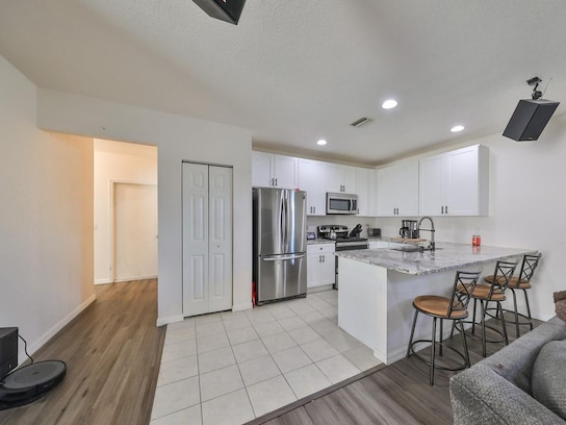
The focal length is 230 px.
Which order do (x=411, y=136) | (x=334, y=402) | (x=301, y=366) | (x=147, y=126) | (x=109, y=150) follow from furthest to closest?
1. (x=109, y=150)
2. (x=411, y=136)
3. (x=147, y=126)
4. (x=301, y=366)
5. (x=334, y=402)

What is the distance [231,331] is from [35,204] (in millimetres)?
2439

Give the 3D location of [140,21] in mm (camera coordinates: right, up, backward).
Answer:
(-934, 1275, -1595)

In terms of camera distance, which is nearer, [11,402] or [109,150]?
[11,402]

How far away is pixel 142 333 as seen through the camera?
2730 millimetres

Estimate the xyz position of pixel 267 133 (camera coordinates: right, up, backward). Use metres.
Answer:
(-0.20, 1.23, -3.57)

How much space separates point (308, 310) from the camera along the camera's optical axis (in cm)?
326

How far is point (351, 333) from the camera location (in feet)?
8.30

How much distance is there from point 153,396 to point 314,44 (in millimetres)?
2926

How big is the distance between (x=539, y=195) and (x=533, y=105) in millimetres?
1666

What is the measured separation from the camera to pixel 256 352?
7.54 feet

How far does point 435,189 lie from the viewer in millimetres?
3713

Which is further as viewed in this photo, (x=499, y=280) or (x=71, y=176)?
(x=71, y=176)

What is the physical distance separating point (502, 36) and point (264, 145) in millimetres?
3251

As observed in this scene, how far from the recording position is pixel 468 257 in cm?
225

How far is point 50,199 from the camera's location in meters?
2.74

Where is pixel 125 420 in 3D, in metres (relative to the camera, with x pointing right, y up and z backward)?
(-1.05, -1.40, -1.60)

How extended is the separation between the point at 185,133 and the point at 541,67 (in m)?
3.70

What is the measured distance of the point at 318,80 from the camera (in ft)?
6.95

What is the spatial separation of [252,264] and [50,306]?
2.29 m

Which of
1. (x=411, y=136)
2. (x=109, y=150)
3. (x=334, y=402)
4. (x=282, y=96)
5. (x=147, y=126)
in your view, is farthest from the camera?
(x=109, y=150)

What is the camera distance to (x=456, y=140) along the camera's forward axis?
353 centimetres

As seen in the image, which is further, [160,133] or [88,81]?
[160,133]
